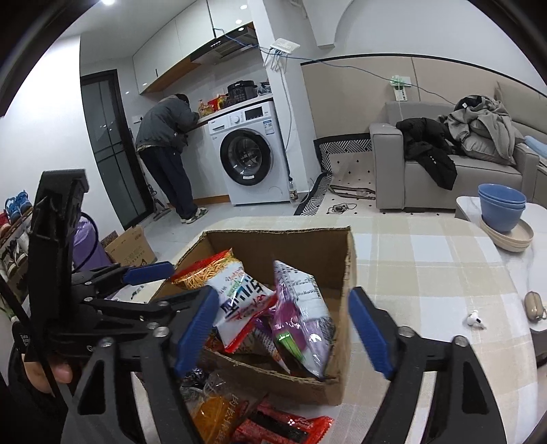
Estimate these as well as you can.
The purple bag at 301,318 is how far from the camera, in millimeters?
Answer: 130 mm
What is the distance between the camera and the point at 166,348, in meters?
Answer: 0.066 m
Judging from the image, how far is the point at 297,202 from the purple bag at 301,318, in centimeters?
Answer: 191.4 cm
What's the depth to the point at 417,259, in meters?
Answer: 0.301 m
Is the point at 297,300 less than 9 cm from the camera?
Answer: No
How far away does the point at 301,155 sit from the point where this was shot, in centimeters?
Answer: 177.1 cm
